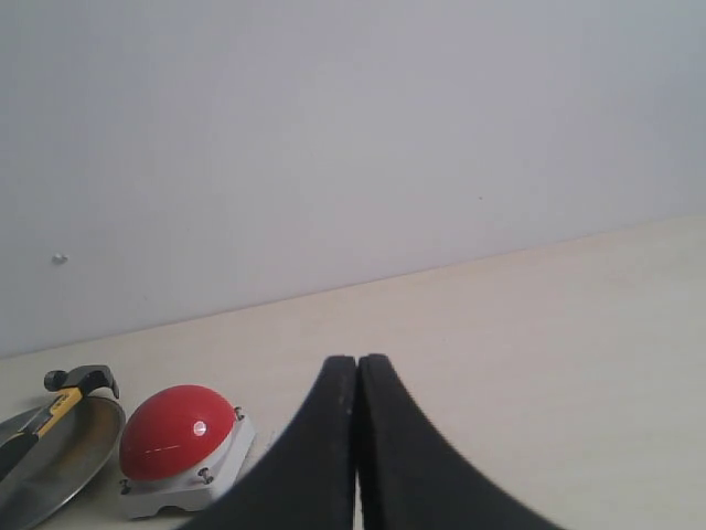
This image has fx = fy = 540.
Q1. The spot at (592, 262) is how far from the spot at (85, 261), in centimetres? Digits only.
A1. 61.1

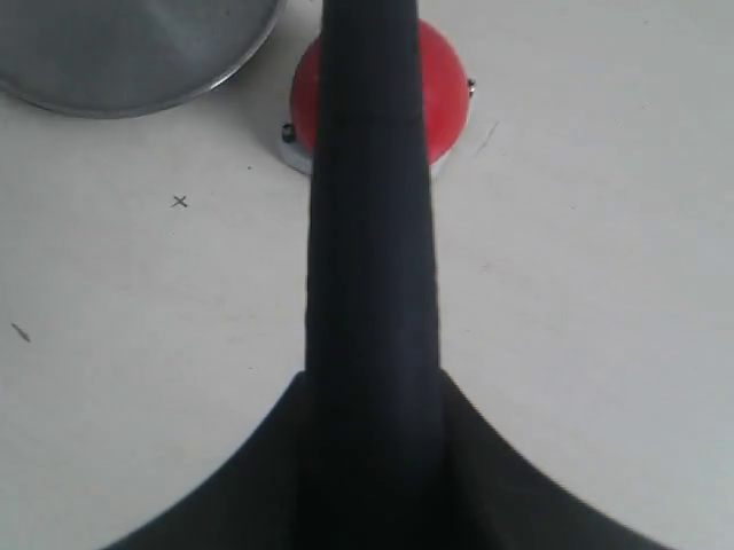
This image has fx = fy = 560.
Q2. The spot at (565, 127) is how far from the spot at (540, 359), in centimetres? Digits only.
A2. 13.3

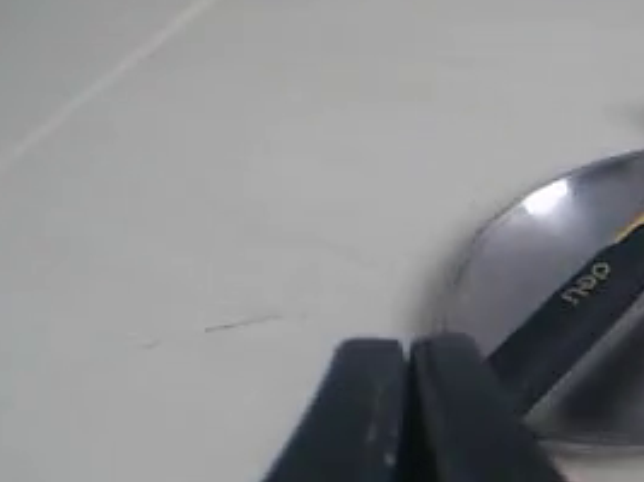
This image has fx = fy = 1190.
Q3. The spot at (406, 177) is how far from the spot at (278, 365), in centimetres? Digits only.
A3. 14.4

